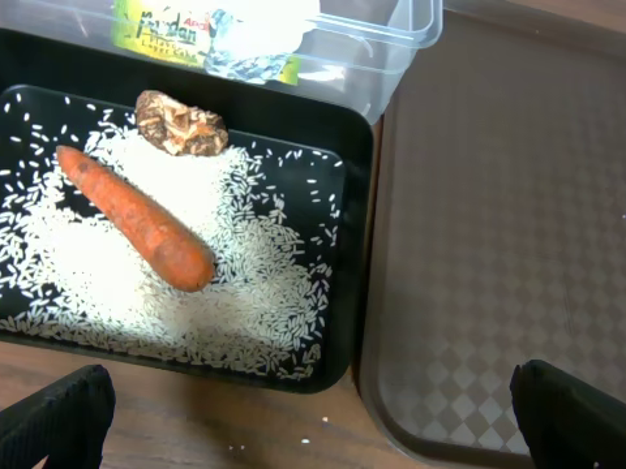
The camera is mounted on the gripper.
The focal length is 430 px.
Looking at this frame, should the TCP go left to align with the carrot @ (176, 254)?

Yep

In the direction the gripper is pointing, how far off is the carrot (cm)? Just the number.

13.5

